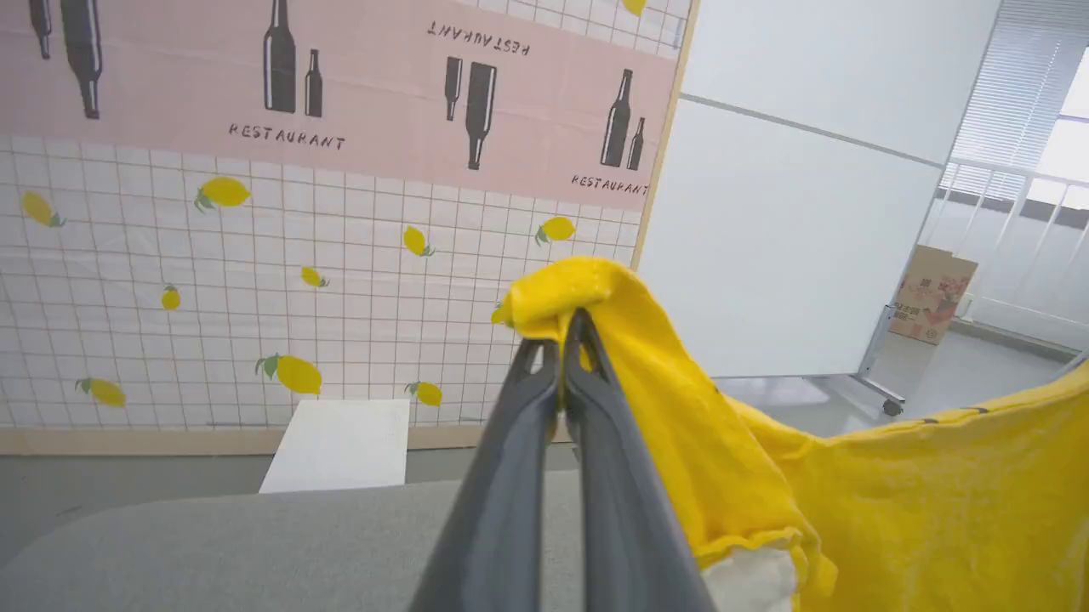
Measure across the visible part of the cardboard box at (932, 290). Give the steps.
True span ~ 48.8 cm
Edges: (915, 337), (948, 251)
Span in the image = sqrt((948 - 915)**2 + (337 - 251)**2) = 92 px
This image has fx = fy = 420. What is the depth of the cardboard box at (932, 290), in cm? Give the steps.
Distance = focal length * true span / span in the image = 420 * 48.8 / 92 = 222.8 cm
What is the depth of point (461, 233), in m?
0.832
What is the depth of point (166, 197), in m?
0.679
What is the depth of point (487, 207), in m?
0.826
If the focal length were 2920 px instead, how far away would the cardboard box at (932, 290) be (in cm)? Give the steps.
Distance = focal length * true span / span in the image = 2920 * 48.8 / 92 = 1548.9 cm
